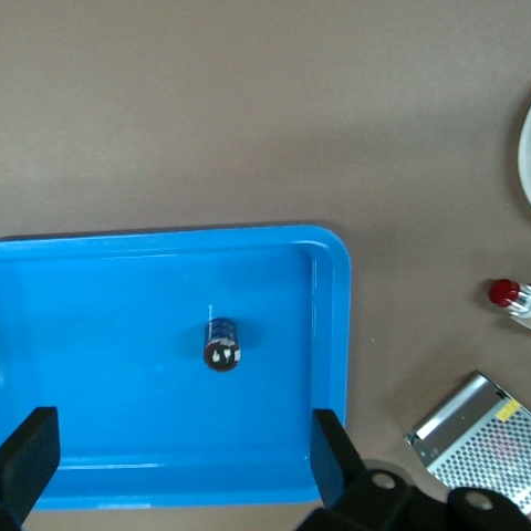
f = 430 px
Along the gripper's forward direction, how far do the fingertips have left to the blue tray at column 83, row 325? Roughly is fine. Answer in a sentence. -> Projected onto the approach axis, the distance from the fingertips to the blue tray at column 83, row 325 comes to 22 centimetres.
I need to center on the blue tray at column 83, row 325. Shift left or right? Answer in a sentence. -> To bring the tool in line with the blue tray at column 83, row 325, nudge it left.
